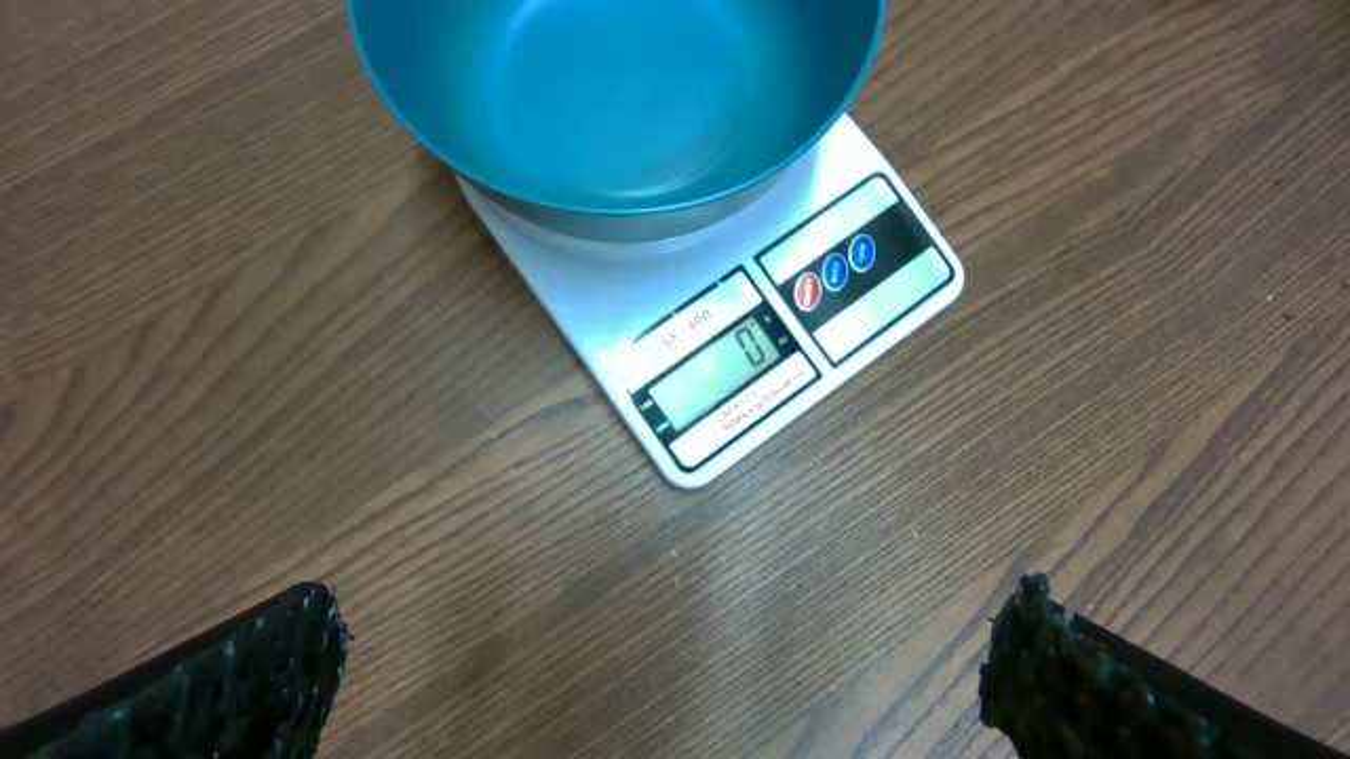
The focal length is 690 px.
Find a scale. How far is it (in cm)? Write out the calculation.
Pixel: (724, 319)
Endpoints: (570, 342), (865, 135)
Size in the image = sqrt((865 - 570)**2 + (342 - 135)**2) = 360 px
Physical size ~ 15.1 cm
Depth = focal length * physical size / size in the image = 690 * 15.1 / 360 = 28.9 cm
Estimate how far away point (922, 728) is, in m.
0.263
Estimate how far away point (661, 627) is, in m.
0.268
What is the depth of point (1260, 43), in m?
0.329
